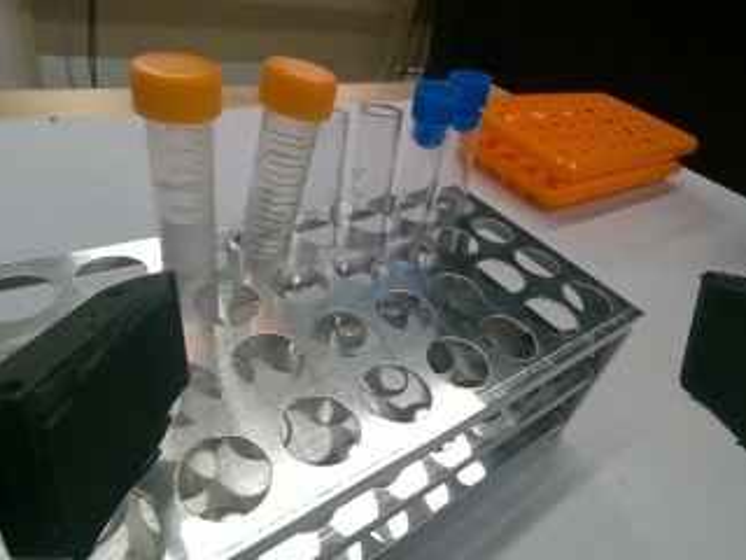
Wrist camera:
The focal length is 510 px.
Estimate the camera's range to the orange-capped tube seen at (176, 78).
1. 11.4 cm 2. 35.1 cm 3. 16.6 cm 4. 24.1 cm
1

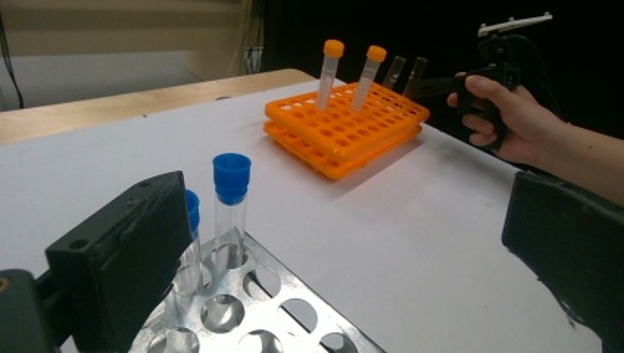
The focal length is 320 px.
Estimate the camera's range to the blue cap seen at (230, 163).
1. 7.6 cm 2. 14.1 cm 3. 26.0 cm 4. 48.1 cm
2

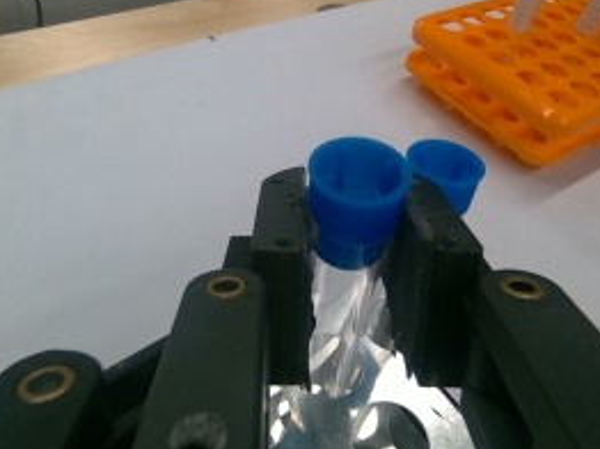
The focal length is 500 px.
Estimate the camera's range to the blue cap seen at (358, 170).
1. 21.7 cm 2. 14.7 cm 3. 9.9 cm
3

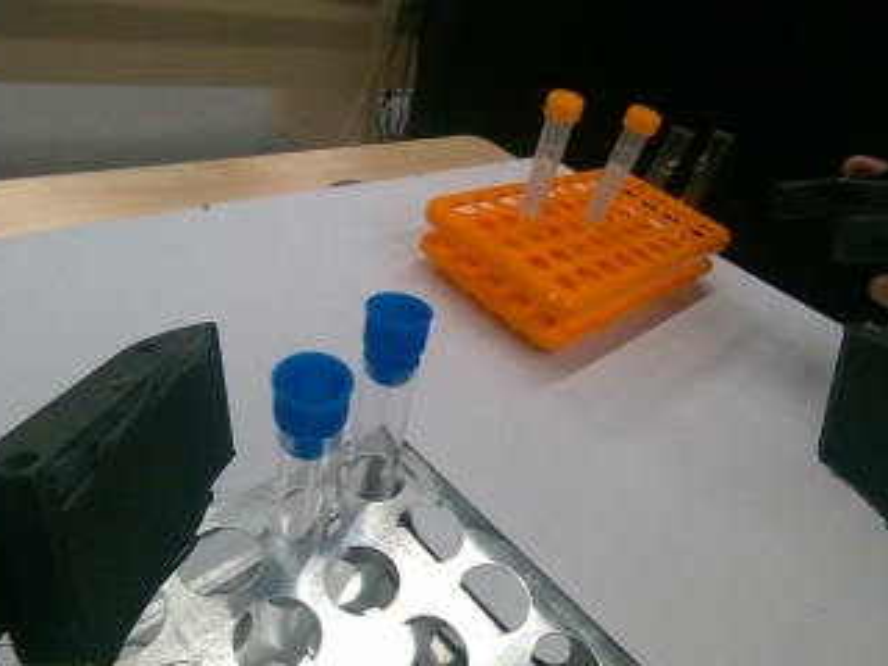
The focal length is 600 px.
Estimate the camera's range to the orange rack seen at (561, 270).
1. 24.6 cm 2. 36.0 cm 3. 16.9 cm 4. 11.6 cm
2

